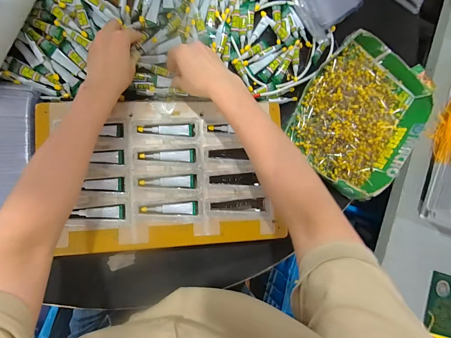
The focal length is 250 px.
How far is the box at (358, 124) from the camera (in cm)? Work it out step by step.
Opposite edges: (419, 65), (336, 190)
Physical span ~ 27.6 cm
Span in the image = sqrt((419 - 336)**2 + (190 - 65)**2) = 150 px
Depth = focal length * physical span / span in the image = 250 * 27.6 / 150 = 46.0 cm
